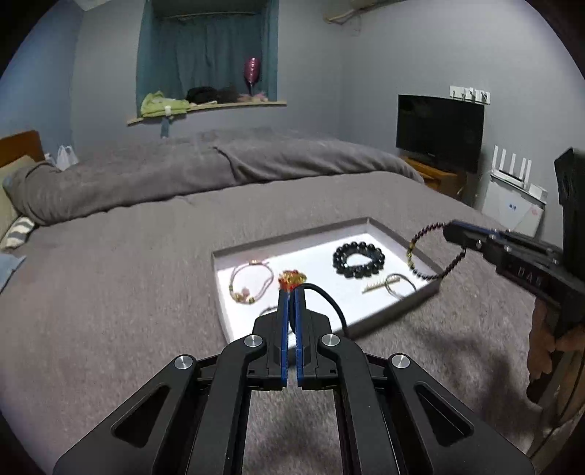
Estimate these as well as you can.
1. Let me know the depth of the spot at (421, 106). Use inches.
Estimated at 45.9 inches.
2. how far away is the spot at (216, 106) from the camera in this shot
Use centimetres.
Roughly 180.7 centimetres from the viewpoint.
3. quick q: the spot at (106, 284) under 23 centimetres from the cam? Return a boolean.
false
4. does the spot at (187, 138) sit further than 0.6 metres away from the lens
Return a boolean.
true
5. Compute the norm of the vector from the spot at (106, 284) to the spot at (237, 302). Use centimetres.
25.6 centimetres or so.
